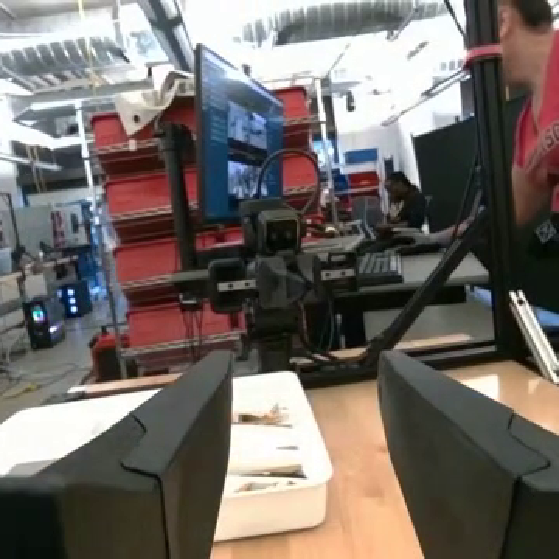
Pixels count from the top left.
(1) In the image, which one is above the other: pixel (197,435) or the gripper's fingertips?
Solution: the gripper's fingertips
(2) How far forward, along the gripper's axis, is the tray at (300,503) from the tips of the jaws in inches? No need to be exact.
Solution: 9
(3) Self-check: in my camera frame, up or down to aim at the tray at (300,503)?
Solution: down
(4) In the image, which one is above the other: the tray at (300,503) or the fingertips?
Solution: the fingertips
